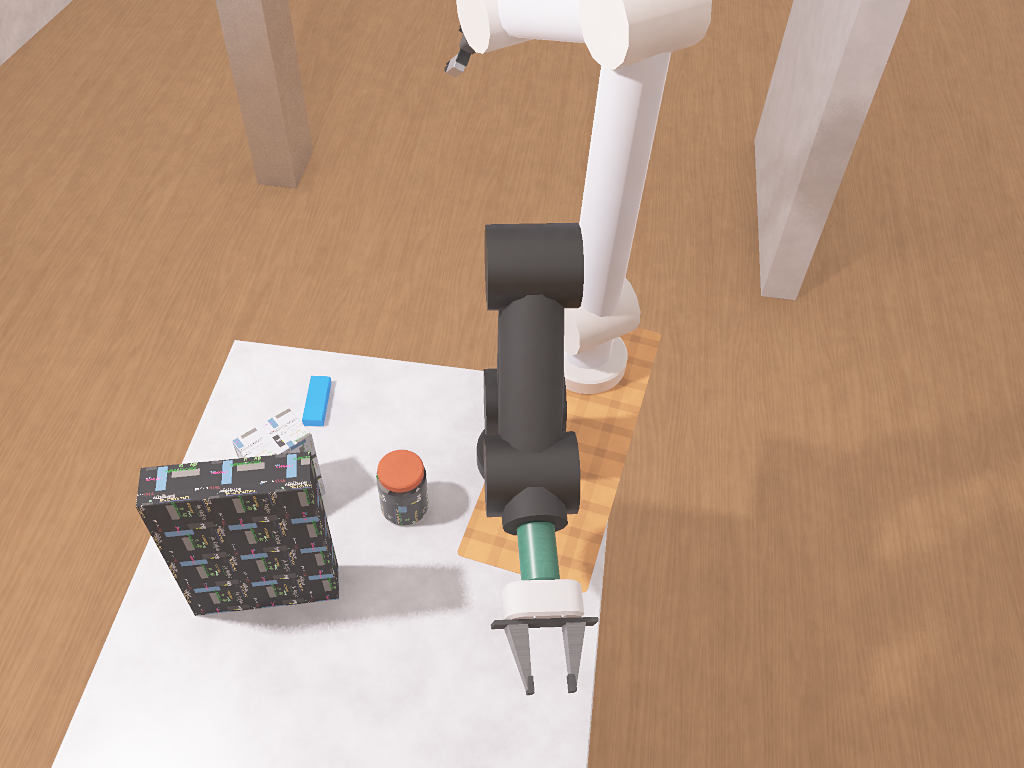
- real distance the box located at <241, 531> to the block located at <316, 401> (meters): 0.41
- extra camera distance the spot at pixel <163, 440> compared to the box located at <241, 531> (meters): 1.43
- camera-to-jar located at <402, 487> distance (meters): 1.35
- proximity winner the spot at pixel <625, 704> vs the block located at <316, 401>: block located at <316, 401>
